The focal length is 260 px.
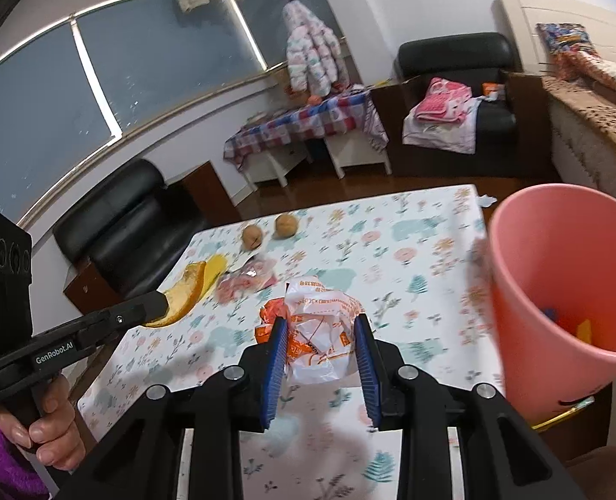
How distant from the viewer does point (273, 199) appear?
1.924 meters

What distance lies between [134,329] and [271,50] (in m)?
2.565

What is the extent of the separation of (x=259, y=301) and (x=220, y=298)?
68mm

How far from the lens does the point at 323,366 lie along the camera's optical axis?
10.7 centimetres

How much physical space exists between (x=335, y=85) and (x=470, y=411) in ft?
6.274

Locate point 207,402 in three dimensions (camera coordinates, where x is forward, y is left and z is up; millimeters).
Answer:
(62, 29, -43)

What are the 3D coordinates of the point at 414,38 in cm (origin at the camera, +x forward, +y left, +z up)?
(127.4, -71.1, 147.6)

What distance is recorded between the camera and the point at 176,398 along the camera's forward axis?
0.066 meters

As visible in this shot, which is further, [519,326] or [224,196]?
[224,196]

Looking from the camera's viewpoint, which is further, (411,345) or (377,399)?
(411,345)

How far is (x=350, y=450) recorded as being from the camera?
0.137m

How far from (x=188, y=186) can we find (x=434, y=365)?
1.151 metres

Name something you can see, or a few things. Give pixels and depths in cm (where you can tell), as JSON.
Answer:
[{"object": "pink bin", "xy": [576, 290]}, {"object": "crumpled orange-and-white wrapper", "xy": [319, 337], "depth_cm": 10.8}]

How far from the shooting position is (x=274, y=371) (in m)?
0.084

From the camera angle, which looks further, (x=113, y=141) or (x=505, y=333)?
(x=113, y=141)

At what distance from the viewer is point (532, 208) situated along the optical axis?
206 mm

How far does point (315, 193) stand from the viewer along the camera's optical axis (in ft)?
5.599

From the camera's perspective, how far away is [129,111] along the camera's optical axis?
4.235 ft
